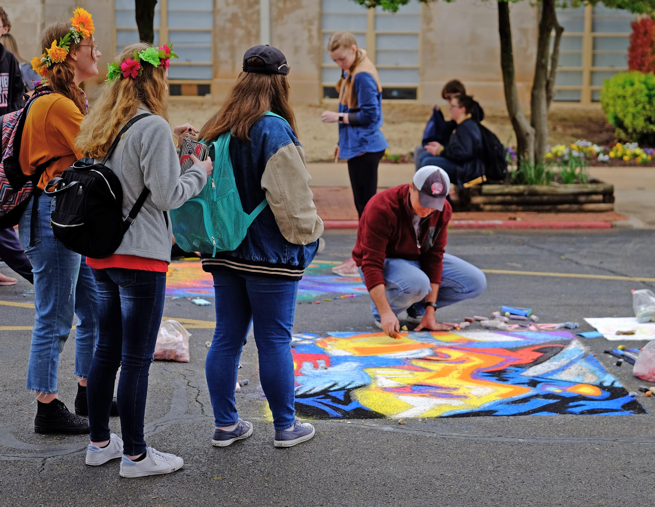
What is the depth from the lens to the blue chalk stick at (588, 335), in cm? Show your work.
Opposite edges: (577, 335), (600, 332)
True size across the view ≈ 16.8 cm
Size in the image = sqrt((600 - 577)^2 + (335 - 332)^2) = 23 px
Focal length ≈ 780 px
Depth = focal length * true size / size in the image = 780 * 16.8 / 23 = 569.7 cm
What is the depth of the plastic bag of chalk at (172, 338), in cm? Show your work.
Opposite edges: (171, 319), (171, 359)
True size across the view ≈ 25.5 cm
Size in the image = 359 - 319 = 40 px
Depth = focal length * true size / size in the image = 780 * 25.5 / 40 = 497.2 cm
